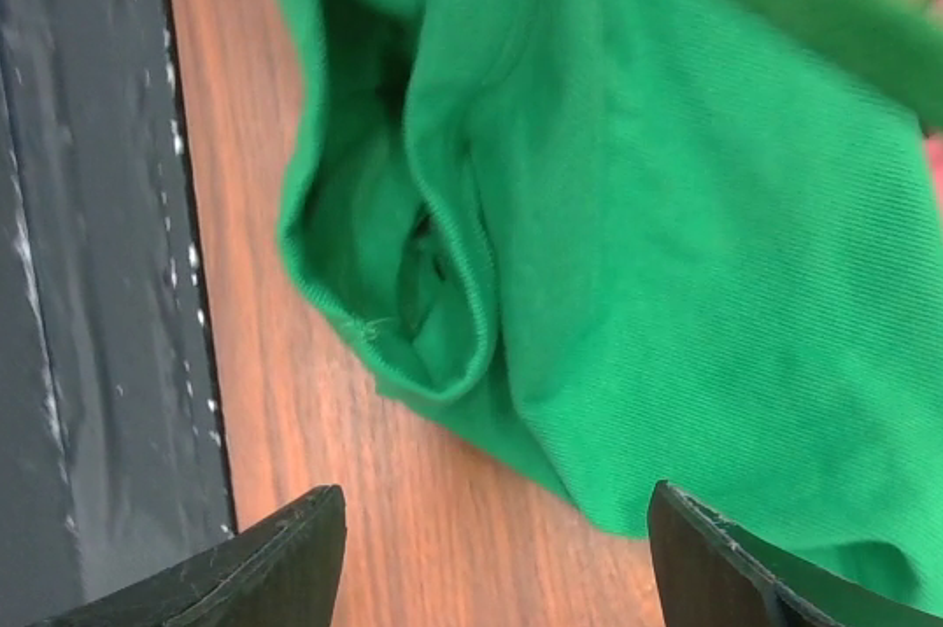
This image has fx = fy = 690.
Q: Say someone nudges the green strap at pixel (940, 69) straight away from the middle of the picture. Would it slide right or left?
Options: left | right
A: right
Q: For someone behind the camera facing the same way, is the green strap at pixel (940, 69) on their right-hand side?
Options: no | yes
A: yes
